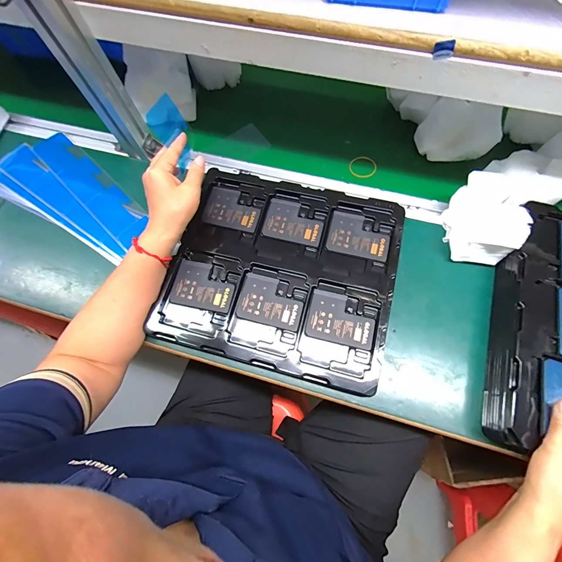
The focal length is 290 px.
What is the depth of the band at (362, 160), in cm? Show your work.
Endpoints: (348, 167), (377, 167)
Real size ≈ 5.1 cm
Size in the image = 377 - 348 = 29 px
Depth = focal length × real size / size in the image = 290 × 5.1 / 29 = 51.0 cm
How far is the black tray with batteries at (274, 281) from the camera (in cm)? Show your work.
Endpoints: (177, 250), (390, 309)
Real size ≈ 32.9 cm
Size in the image = √((390 - 177)² + (309 - 250)²) = 221 px
Depth = focal length × real size / size in the image = 290 × 32.9 / 221 = 43.2 cm
